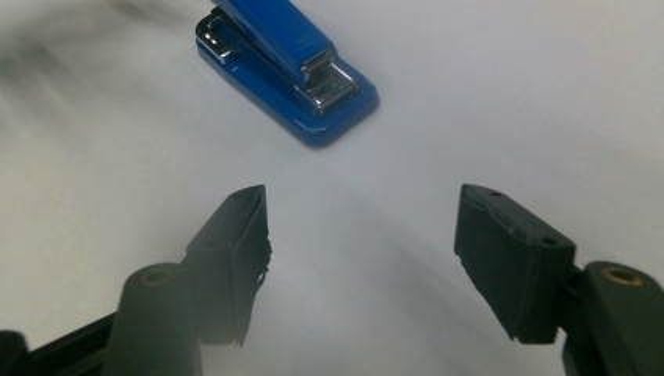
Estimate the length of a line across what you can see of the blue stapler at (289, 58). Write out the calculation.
Real span ≈ 5.2 cm
Endpoints: (253, 99), (317, 28)
Apparent span = √((317 - 253)² + (99 - 28)²) = 96 px
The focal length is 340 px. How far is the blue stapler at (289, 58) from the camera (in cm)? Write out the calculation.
Distance from the camera = focal length · real span / apparent span = 340 · 5.2 / 96 = 18.4 cm
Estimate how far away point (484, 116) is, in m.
0.173
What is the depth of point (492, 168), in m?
0.157
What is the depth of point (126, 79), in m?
0.227
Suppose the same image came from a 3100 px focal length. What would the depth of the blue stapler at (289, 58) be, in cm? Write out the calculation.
Distance from the camera = focal length · real span / apparent span = 3100 · 5.2 / 96 = 167.9 cm
